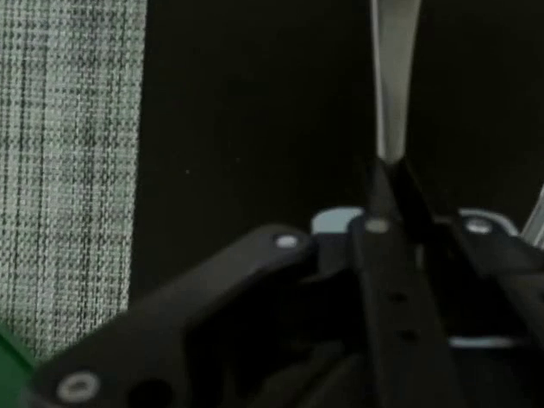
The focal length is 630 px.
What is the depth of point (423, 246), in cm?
14.1
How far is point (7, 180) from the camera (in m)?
0.249
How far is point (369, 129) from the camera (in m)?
0.241
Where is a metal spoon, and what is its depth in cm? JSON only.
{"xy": [397, 18], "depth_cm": 17.8}
